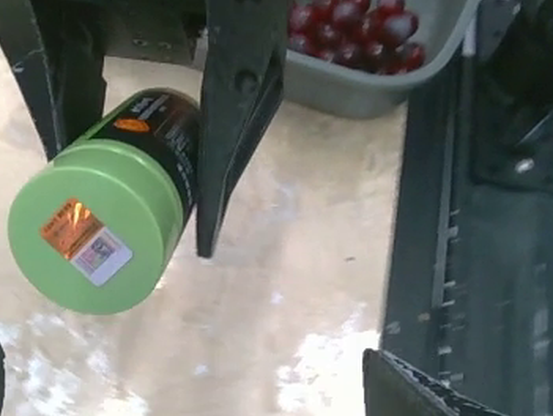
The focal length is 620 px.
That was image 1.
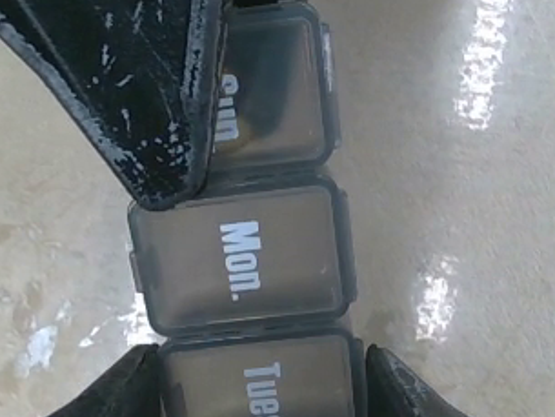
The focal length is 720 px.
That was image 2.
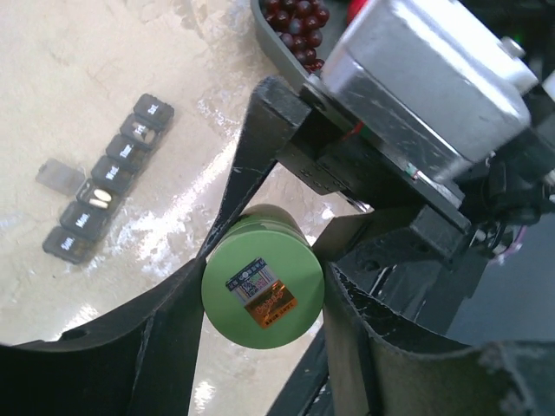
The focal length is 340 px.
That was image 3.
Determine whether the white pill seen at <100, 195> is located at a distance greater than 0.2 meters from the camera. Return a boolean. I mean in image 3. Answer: true
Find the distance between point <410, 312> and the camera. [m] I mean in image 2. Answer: About 0.221 meters.
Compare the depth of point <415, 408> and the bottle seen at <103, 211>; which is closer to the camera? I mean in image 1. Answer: Point <415, 408> is closer to the camera.
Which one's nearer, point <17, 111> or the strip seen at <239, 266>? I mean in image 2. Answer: I'd say the strip seen at <239, 266>.
